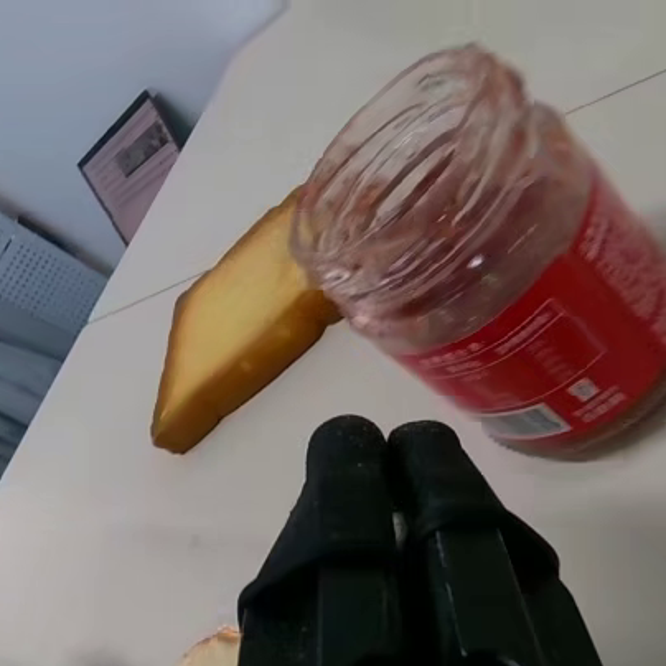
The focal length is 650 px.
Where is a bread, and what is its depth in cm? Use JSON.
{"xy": [251, 314], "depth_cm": 29.6}
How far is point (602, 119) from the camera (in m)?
0.211
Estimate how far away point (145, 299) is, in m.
0.529
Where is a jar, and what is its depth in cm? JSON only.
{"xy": [464, 231], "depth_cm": 11.0}
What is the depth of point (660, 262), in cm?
13.2
